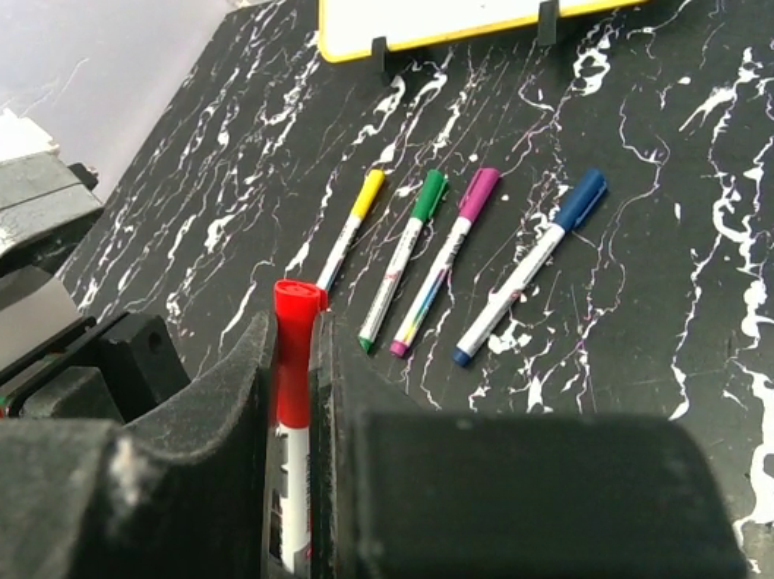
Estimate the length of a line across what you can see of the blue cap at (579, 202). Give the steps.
Physical span ~ 4.0 cm
Edges: (562, 226), (602, 173)
Apparent span = sqrt((602 - 562)**2 + (226 - 173)**2) = 66 px
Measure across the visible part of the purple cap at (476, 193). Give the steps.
Physical span ~ 3.8 cm
Edges: (463, 216), (492, 168)
Apparent span = sqrt((492 - 463)**2 + (216 - 168)**2) = 56 px
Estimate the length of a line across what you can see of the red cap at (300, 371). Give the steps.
Physical span ~ 3.9 cm
Edges: (300, 282), (300, 427)
Apparent span = 427 - 282 = 145 px
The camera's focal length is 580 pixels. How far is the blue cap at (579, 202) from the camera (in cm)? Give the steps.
Distance from the camera = focal length * physical span / apparent span = 580 * 4.0 / 66 = 35.2 cm
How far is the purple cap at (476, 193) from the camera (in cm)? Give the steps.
Distance from the camera = focal length * physical span / apparent span = 580 * 3.8 / 56 = 39.4 cm
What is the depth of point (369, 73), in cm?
54.3
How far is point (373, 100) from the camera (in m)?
0.518
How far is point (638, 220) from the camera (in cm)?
31.8
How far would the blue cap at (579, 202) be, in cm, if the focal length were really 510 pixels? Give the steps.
Distance from the camera = focal length * physical span / apparent span = 510 * 4.0 / 66 = 30.9 cm
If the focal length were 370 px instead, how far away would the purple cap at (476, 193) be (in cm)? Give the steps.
Distance from the camera = focal length * physical span / apparent span = 370 * 3.8 / 56 = 25.1 cm
